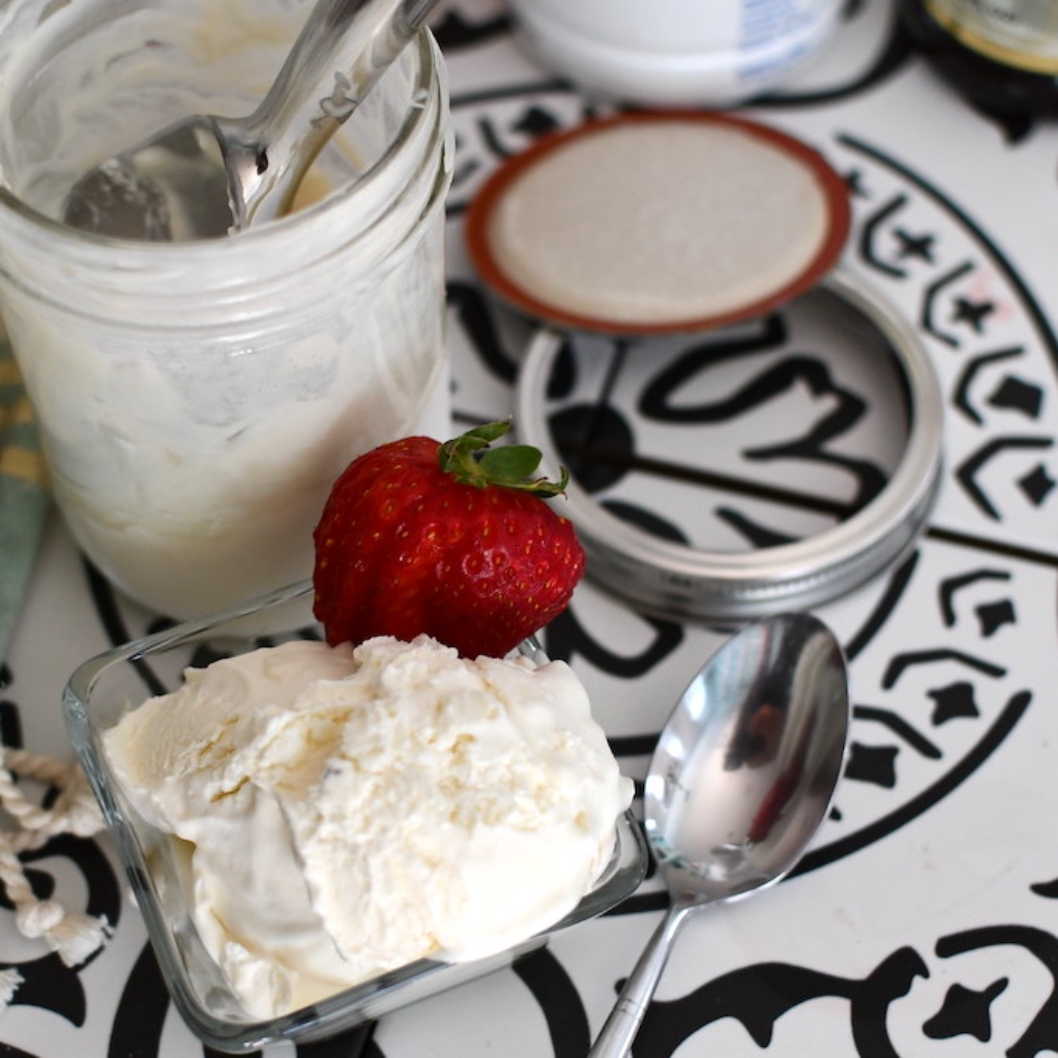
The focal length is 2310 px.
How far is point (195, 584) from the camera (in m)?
0.455
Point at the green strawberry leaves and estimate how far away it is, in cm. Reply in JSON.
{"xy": [498, 462], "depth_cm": 40.8}
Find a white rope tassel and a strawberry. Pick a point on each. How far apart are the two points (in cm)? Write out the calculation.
White rope tassel: at (20, 891), depth ≈ 43.9 cm
Strawberry: at (445, 546), depth ≈ 40.3 cm
Offset in the image plane ≈ 10.3 cm
Depth offset = 43.9 - 40.3 = 3.6 cm
Total distance = sqrt(offset in the image plane^2 + depth offset^2) = sqrt(10.3^2 + 3.6^2) = 10.9 cm
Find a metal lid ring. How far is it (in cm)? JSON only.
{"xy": [776, 566], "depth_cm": 46.5}
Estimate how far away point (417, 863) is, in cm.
37.7
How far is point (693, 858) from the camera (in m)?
0.432
